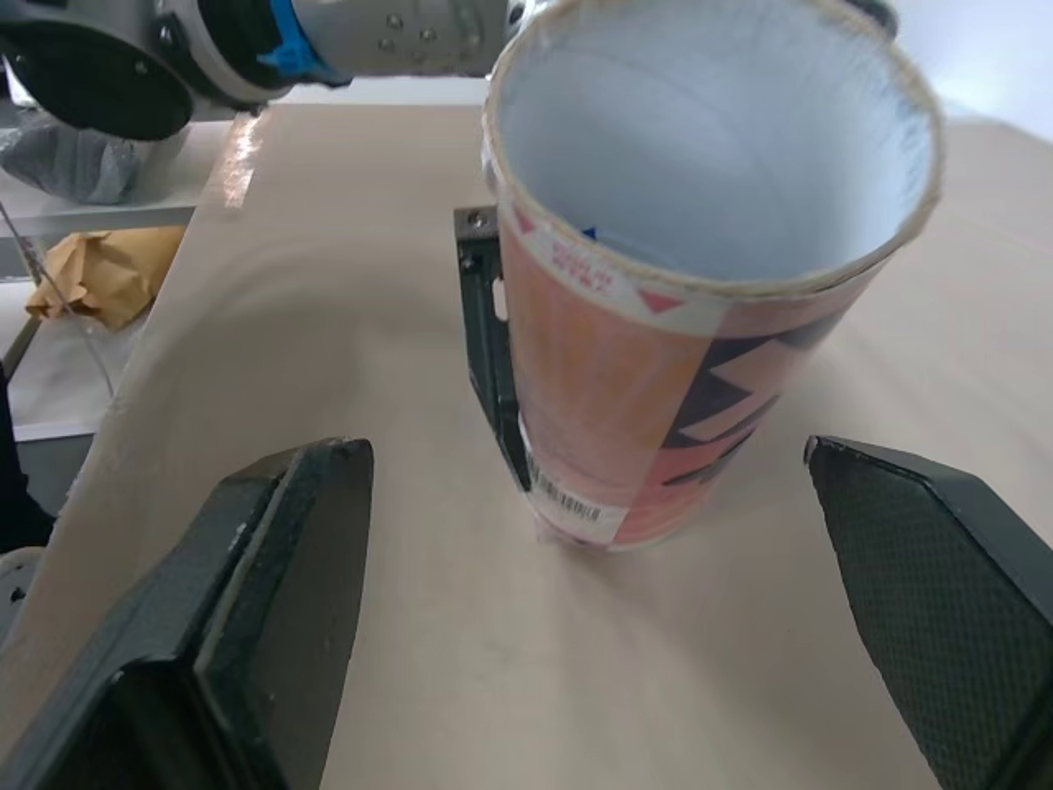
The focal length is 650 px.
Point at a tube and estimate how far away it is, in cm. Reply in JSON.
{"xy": [690, 297], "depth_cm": 9.3}
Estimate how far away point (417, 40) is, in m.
0.229
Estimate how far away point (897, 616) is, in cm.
7.8
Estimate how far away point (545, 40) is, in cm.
11.6
